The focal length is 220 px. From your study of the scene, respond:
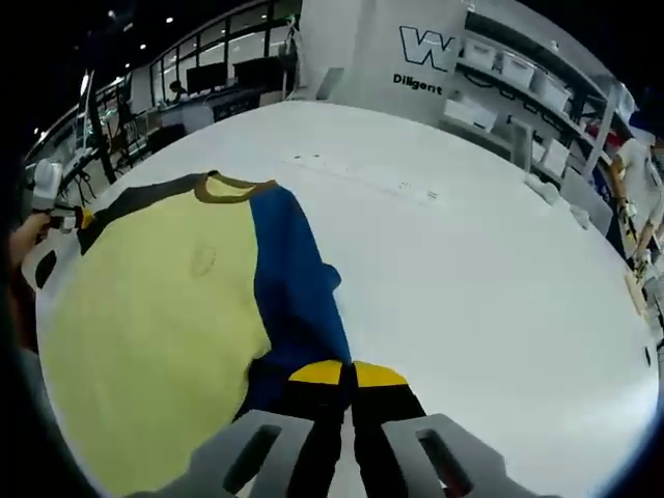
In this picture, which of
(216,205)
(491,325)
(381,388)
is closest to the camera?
(381,388)

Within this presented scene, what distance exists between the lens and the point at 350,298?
17.4 centimetres

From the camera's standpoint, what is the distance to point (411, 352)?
0.484ft

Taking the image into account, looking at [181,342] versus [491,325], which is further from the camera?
[491,325]

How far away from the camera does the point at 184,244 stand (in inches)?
7.35

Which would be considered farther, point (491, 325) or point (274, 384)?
point (491, 325)

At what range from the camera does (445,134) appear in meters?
0.637

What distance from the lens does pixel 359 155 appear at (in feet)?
1.196

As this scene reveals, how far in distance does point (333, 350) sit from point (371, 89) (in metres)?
2.607

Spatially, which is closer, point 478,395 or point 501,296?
point 478,395

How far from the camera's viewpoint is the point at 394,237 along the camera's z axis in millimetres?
227

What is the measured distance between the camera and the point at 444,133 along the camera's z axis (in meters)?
0.643

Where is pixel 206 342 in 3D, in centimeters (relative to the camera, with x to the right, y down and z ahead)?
(-10.1, 6.1, 13.0)

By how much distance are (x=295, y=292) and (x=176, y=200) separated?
0.802 ft

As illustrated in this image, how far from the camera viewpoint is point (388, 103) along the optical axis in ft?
6.269

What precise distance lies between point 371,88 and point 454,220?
241.7 centimetres

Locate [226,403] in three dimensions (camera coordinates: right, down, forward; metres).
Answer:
(-0.077, 0.094, 0.106)

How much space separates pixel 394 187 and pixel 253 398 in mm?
299

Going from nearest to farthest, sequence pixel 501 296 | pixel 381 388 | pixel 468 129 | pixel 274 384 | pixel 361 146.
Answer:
pixel 381 388, pixel 274 384, pixel 501 296, pixel 361 146, pixel 468 129

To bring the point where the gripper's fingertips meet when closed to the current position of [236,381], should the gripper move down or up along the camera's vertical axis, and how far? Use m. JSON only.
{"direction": "down", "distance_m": 0.025}

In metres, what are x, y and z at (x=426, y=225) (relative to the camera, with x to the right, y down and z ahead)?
(0.099, -0.042, 0.248)

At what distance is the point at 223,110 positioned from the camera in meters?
1.446

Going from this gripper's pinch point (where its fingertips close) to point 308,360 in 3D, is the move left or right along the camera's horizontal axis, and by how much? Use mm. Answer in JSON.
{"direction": "left", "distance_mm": 32}

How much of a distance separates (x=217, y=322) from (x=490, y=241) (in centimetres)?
31.9

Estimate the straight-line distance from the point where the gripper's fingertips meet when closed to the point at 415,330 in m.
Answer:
0.055

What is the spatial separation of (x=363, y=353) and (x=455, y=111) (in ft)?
6.329

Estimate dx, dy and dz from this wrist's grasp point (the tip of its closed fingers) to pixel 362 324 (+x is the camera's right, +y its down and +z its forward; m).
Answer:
(0.003, -0.007, 0.032)
